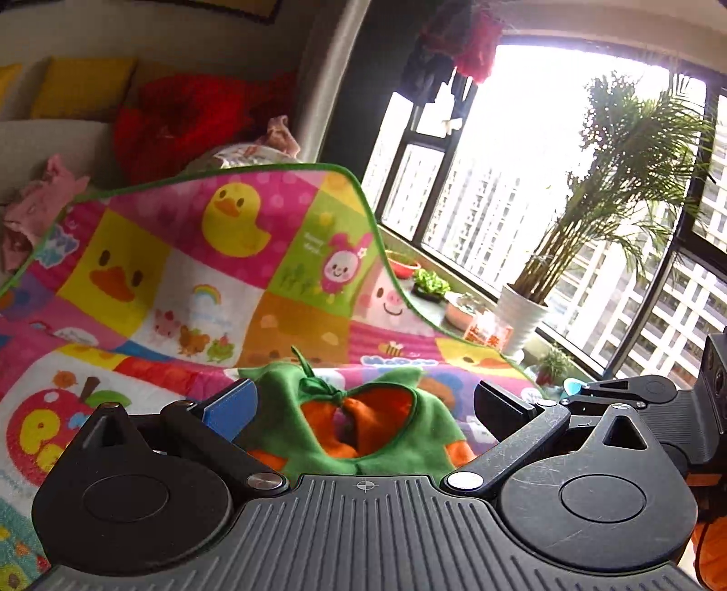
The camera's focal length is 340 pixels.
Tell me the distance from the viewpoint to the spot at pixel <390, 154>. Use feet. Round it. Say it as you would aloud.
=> eleven feet
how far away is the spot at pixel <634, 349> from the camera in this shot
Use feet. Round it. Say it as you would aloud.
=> five feet
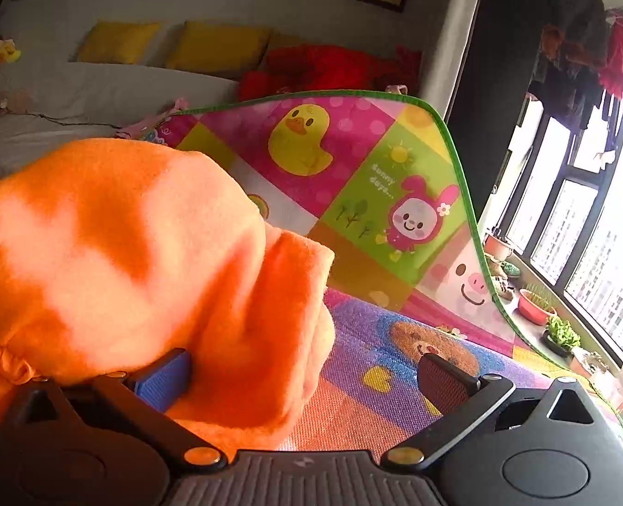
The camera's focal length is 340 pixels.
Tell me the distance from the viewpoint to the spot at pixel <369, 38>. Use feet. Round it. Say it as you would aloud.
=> four feet
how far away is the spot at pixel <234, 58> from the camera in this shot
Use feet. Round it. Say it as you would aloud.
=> four feet
